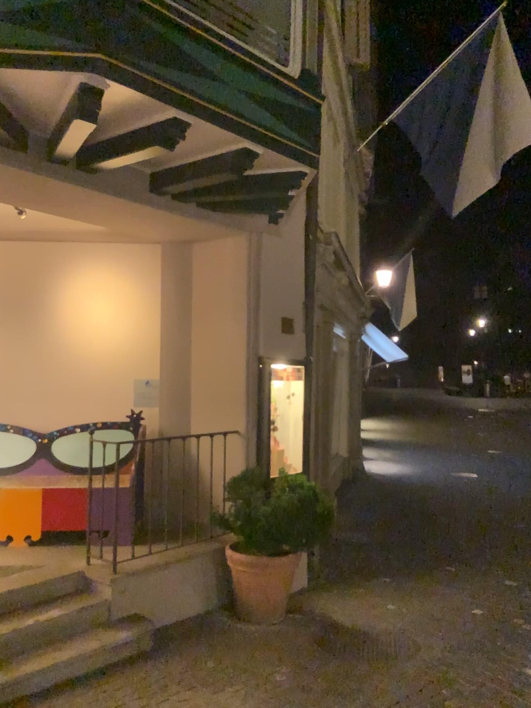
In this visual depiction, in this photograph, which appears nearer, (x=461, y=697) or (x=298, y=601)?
(x=461, y=697)

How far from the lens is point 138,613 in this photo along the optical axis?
428 centimetres

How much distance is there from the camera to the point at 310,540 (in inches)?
186

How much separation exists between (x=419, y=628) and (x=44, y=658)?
8.03ft

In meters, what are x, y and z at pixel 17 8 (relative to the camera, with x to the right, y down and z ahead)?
(-1.13, -1.57, 2.93)

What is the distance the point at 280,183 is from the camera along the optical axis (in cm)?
442

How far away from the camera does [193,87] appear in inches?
133

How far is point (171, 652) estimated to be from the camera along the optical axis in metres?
3.99

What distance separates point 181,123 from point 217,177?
702 millimetres

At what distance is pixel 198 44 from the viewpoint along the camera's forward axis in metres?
3.42

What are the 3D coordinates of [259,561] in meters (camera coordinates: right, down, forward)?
(-0.04, 1.46, 4.55)

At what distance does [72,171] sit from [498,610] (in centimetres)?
431

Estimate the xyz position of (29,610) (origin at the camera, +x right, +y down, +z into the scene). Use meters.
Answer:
(-1.40, 1.52, 3.88)

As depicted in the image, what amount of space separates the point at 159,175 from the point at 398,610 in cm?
351

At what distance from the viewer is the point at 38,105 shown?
3.26 m

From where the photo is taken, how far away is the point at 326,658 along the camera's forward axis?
396cm

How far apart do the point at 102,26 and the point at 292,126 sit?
1.44 meters

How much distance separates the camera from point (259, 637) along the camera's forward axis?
167 inches

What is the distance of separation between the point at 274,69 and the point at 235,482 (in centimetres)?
282
